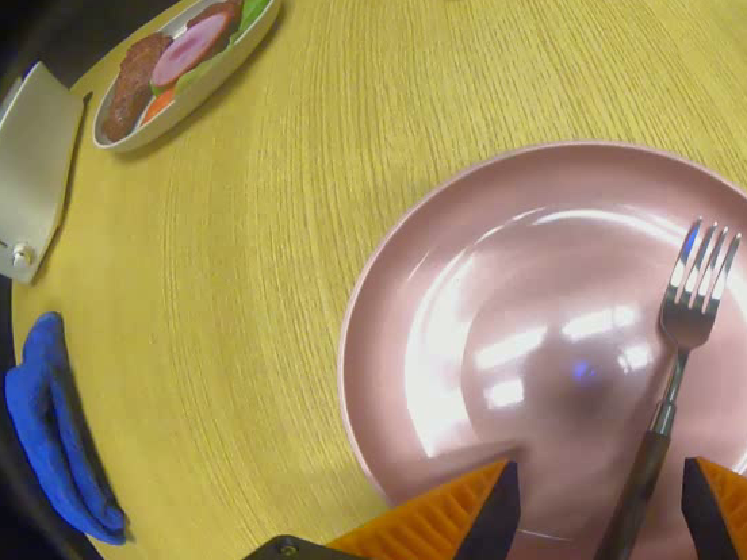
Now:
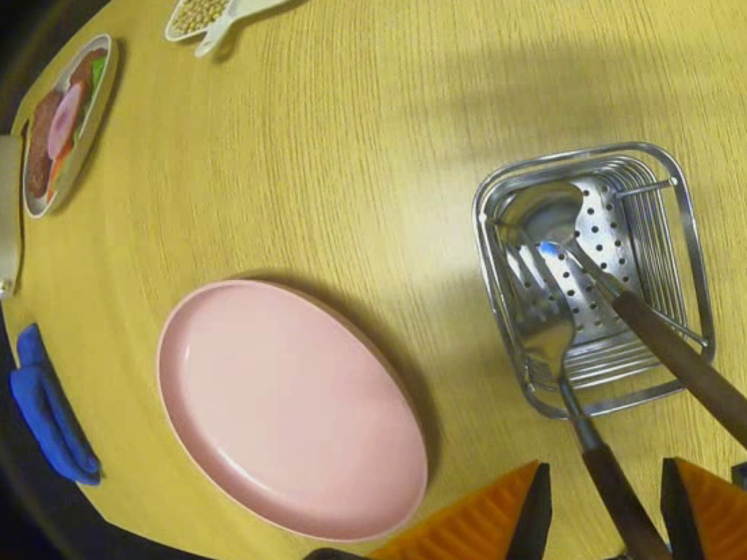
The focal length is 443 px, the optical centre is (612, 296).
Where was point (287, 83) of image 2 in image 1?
[557, 14]
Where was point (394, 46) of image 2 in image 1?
[663, 6]
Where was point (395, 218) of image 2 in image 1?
[727, 124]
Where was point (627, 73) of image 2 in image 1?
out of view
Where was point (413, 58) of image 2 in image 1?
[686, 16]
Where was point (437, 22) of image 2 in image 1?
out of view
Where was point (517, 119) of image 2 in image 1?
out of view
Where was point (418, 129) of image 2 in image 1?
[719, 62]
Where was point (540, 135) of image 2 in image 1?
out of view
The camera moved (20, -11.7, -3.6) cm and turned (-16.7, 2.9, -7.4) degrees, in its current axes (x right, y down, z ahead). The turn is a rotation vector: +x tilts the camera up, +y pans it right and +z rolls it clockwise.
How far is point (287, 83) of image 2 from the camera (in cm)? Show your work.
Match in image 1: (557, 14)
Lens distortion: too large to triangulate
Depth by eye: about 20.0 cm
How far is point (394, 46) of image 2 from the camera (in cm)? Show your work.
Match in image 1: (663, 6)
Lens distortion: too large to triangulate
Depth by eye: about 21.4 cm
